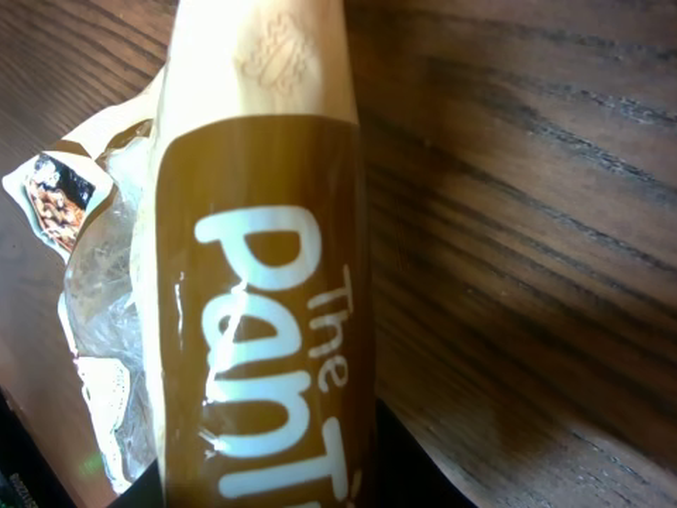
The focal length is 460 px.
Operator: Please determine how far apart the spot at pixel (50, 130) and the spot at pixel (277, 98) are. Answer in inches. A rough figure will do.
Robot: 7 inches
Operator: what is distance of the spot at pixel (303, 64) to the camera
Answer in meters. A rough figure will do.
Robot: 0.06 meters
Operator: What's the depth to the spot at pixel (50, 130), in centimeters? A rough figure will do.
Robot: 19 centimeters
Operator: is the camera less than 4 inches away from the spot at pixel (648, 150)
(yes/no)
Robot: Yes
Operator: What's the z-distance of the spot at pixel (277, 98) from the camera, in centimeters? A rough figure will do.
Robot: 6 centimeters
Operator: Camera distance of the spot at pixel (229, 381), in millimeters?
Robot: 59 millimeters
